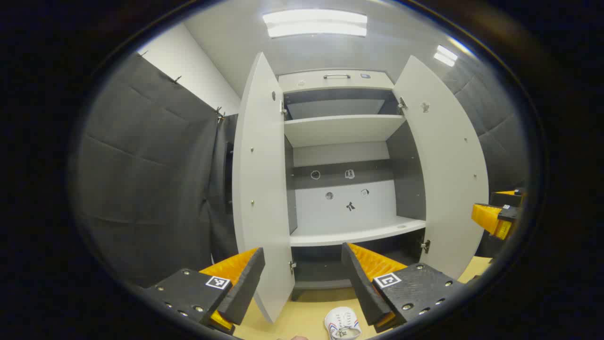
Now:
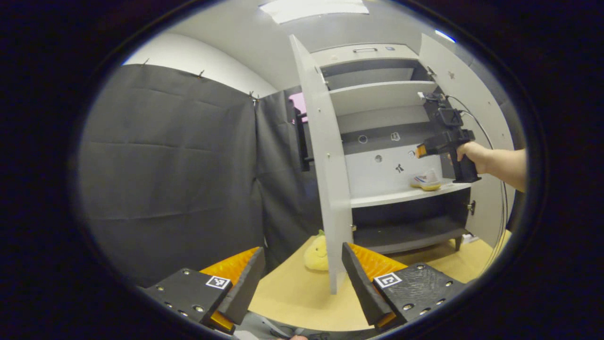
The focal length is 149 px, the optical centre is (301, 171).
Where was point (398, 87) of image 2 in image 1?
[361, 121]
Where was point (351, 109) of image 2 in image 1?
[309, 142]
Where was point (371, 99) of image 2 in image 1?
[330, 133]
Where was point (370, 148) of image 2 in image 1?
[322, 184]
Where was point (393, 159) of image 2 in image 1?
[344, 197]
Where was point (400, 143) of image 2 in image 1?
[354, 181]
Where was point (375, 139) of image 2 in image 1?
[328, 175]
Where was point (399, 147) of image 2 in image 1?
[352, 185]
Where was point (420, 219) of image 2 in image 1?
hidden
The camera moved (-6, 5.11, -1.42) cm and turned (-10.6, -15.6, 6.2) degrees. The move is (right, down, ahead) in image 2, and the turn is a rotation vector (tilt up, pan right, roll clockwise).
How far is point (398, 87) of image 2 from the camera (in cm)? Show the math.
In image 1: (361, 121)
Lens distortion: too large to triangulate
Estimated depth ~ 46.2 cm
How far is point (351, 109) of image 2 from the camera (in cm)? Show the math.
In image 1: (309, 142)
Lens distortion: too large to triangulate
Estimated depth ~ 73.1 cm
